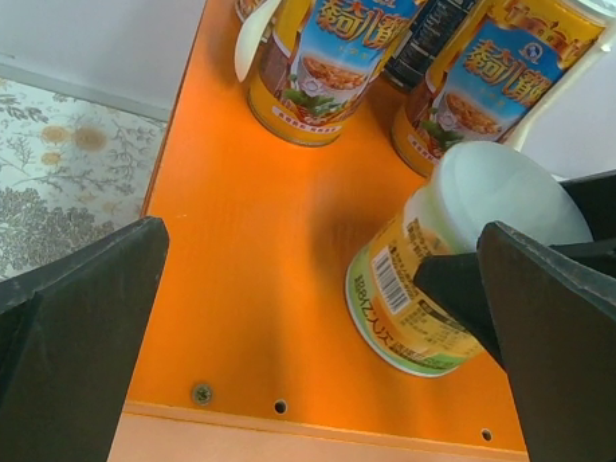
To line up with the short pale-lidded can seen at (x=399, y=286), the gripper must shift right.
The approach-axis offset between the TCP and the short pale-lidded can seen at (x=399, y=286) is 0.020 m.
